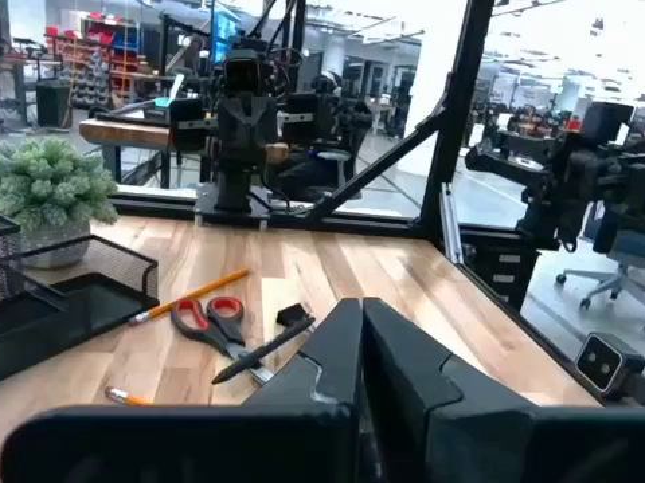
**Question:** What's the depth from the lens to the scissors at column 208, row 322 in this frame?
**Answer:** 1.4 feet.

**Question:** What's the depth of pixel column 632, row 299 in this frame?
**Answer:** 10.2 feet.

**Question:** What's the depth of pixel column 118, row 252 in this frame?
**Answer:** 1.6 feet.

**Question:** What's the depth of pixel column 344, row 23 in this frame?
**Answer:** 14.5 feet.

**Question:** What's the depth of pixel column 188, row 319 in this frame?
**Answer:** 1.5 feet.

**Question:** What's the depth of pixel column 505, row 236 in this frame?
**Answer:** 2.7 feet.

